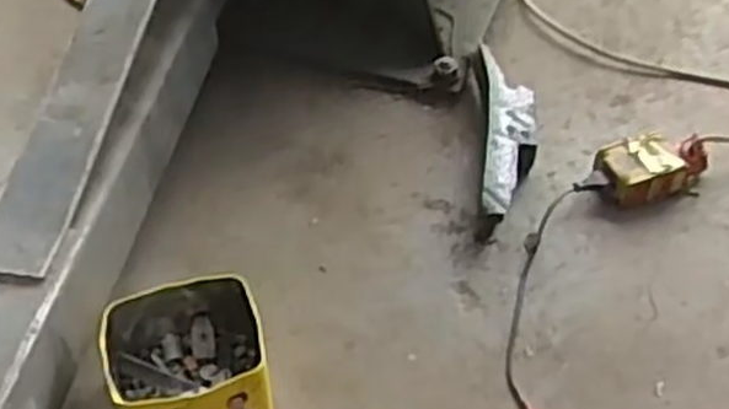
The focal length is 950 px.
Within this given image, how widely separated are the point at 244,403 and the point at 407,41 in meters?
0.553

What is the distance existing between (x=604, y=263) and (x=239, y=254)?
0.389 m

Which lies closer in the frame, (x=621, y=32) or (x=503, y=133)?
(x=503, y=133)

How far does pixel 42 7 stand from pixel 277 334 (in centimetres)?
64.2

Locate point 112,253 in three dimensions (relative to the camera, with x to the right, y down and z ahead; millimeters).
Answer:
(-247, 48, 948)

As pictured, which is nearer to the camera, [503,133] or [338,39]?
[503,133]

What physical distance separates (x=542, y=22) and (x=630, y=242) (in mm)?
406

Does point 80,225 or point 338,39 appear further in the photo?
point 338,39

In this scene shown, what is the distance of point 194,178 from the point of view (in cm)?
107.6

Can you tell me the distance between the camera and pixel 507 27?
4.270 ft

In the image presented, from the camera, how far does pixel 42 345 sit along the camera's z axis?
0.805 m

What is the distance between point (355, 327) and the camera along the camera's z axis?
3.124 ft

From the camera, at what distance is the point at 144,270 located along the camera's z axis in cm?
98.8

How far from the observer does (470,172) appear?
1.107 meters

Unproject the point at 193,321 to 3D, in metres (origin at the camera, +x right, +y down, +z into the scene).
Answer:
(-0.162, 0.111, 0.913)

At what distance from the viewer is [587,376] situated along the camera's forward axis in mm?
911

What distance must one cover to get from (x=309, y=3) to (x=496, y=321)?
50.1 centimetres

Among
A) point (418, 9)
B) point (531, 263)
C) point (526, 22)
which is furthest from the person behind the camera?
point (526, 22)

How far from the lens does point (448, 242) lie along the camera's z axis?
1031mm

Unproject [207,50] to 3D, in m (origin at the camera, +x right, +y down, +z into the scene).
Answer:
(-0.187, -0.183, 1.156)

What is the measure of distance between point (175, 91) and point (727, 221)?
63.2cm

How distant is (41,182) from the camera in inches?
34.80

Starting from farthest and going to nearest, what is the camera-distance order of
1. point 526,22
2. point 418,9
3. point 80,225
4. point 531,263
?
1. point 526,22
2. point 418,9
3. point 531,263
4. point 80,225
